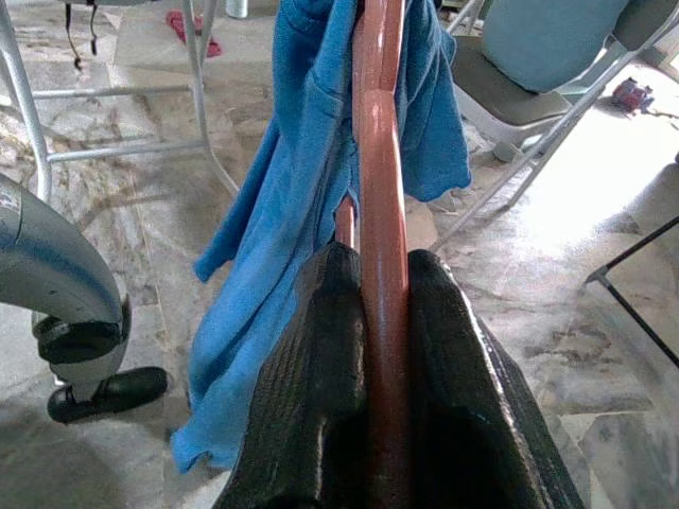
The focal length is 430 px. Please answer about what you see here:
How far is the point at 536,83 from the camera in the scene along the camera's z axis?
100.7cm

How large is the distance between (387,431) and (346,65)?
0.305 ft

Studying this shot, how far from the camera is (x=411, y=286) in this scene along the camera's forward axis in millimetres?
76

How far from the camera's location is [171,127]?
1204 mm

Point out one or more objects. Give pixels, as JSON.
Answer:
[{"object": "hanger", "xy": [382, 213]}]

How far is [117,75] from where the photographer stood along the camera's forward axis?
128.6 centimetres

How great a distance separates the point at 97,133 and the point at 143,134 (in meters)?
0.114

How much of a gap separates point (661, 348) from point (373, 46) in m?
1.346

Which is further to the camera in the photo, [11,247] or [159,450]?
[159,450]

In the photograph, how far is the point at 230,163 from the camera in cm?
116.9

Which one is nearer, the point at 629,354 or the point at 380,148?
the point at 380,148

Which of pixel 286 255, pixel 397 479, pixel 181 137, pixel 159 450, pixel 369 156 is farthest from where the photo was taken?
pixel 181 137

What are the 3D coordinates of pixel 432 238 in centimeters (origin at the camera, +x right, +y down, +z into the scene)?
(25.4, -4.0, 118.2)

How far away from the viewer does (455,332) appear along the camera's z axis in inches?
2.50

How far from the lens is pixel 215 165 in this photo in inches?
42.66

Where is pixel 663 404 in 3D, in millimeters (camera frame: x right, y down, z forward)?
(784, 367, 1040)

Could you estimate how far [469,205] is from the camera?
1300 mm

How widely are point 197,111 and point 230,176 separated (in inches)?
7.57
